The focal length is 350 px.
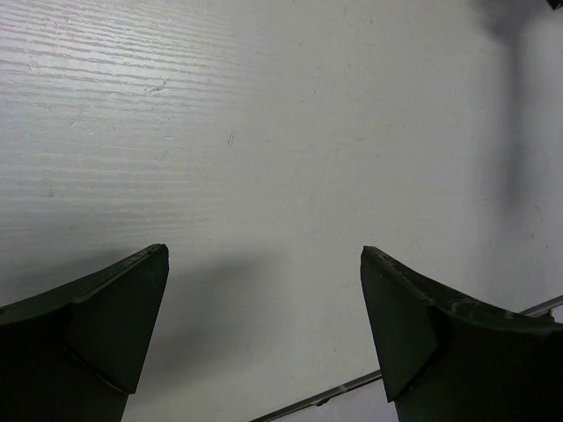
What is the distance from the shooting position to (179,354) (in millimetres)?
214

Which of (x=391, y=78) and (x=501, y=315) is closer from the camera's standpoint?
(x=501, y=315)

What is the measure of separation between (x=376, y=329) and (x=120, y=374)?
0.088 metres

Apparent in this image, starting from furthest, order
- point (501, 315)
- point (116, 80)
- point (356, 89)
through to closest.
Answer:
point (356, 89) → point (116, 80) → point (501, 315)

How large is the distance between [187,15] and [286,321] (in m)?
0.205

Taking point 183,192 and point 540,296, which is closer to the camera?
point 183,192

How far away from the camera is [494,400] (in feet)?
0.201

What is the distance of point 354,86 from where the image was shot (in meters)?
0.247

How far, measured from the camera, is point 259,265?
0.232 meters

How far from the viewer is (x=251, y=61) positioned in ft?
0.671

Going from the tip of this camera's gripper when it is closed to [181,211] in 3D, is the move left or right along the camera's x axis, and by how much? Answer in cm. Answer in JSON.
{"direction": "left", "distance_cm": 4.8}

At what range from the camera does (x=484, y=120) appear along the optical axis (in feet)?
1.103

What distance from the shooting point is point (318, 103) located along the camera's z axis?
0.767 feet

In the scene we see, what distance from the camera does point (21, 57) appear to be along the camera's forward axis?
150 mm

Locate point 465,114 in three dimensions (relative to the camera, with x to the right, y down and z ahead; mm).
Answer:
(178, -93, 320)

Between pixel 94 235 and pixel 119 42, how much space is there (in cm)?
9.7

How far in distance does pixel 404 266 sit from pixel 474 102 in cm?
28.3

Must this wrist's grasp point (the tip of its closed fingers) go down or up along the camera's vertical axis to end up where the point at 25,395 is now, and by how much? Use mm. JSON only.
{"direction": "down", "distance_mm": 20}

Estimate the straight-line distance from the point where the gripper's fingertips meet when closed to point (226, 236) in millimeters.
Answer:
71

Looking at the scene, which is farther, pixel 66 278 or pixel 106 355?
pixel 66 278

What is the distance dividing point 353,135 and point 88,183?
6.98 inches

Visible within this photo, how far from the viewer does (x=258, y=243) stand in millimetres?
229

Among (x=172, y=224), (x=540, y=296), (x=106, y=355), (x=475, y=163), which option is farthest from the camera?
(x=540, y=296)

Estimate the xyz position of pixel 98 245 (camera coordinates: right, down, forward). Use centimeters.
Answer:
(-9.2, 1.6, 17.9)

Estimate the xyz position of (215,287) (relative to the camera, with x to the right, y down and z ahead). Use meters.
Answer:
(-0.037, 0.046, 0.219)

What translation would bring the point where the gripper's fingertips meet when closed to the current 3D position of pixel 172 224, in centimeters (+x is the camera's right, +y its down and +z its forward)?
(-5.3, -1.1, 4.8)
